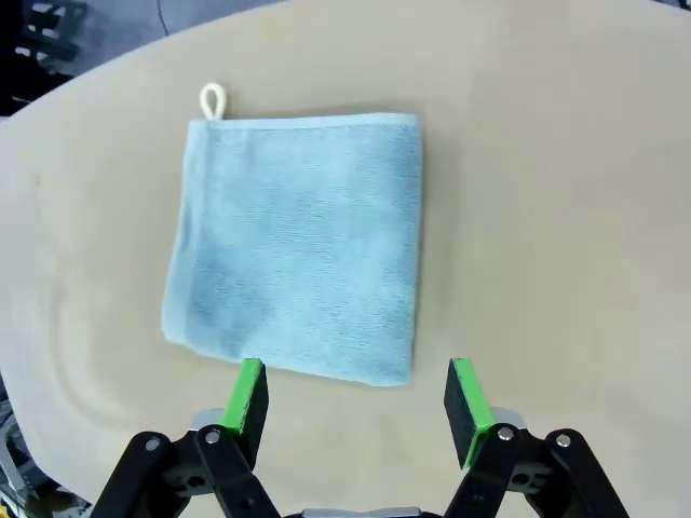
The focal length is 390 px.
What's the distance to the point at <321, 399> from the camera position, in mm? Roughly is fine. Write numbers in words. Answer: two hundred ninety-four millimetres
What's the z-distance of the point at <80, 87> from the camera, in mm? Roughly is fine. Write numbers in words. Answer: three hundred thirteen millimetres
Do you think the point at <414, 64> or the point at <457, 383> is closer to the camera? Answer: the point at <457, 383>
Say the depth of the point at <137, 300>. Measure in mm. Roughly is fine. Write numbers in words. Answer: three hundred thirty millimetres
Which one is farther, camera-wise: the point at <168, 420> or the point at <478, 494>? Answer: the point at <168, 420>
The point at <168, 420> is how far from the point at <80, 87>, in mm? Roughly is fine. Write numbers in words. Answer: three hundred sixty-two millimetres
